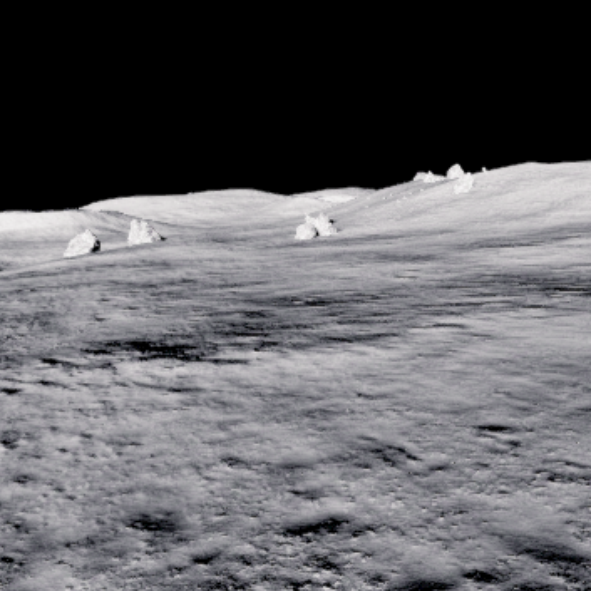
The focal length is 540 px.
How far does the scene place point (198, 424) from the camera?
12727 mm

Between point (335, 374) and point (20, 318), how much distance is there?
2291 centimetres

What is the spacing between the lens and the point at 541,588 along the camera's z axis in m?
5.77

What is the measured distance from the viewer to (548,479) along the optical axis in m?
8.09

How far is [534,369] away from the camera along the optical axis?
44.6 ft

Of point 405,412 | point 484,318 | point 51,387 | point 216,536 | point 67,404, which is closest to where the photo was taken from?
point 216,536

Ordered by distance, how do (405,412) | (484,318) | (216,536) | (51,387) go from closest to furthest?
(216,536)
(405,412)
(51,387)
(484,318)

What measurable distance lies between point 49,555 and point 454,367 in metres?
10.4

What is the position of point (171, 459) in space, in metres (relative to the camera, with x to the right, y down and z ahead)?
(-2.37, 3.31, 10.97)

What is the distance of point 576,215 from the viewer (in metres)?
61.7

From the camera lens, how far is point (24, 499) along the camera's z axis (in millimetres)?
10099

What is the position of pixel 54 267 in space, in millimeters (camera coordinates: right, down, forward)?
(-26648, -2814, 66688)

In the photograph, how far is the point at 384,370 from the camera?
15.1m

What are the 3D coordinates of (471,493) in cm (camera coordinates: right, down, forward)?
(284, 319, 806)

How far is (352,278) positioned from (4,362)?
21225 mm

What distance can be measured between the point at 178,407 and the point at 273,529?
672 centimetres

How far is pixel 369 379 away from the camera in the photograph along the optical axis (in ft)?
47.6

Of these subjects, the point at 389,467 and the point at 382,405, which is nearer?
the point at 389,467

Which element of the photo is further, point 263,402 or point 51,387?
point 51,387

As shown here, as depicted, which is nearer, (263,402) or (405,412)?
(405,412)

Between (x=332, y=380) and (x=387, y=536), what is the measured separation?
7536 mm

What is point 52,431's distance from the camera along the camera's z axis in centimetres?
1350

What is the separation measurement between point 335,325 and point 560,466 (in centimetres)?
1396
